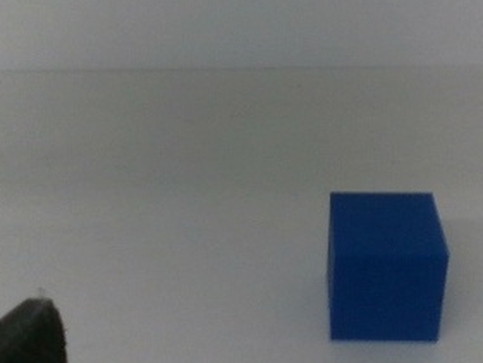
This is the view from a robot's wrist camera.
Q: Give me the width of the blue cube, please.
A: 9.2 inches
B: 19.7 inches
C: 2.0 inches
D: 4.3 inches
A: C: 2.0 inches
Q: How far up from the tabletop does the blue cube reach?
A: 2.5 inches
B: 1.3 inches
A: A: 2.5 inches
